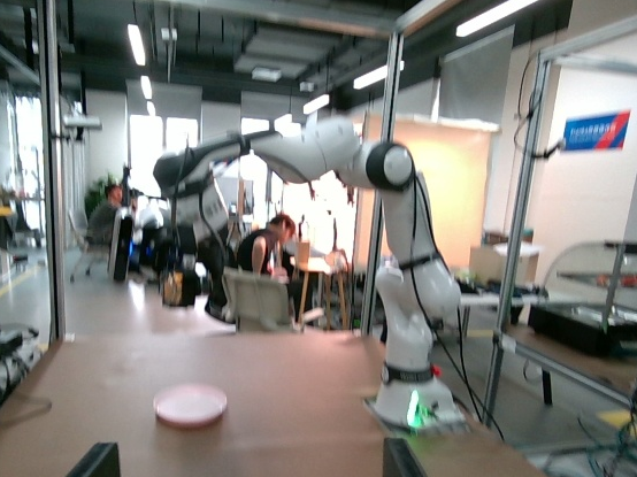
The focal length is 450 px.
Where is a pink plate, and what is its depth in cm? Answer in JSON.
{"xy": [190, 405], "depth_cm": 113.5}
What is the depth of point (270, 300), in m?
2.464
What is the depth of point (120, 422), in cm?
106.9
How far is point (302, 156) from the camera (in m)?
0.909
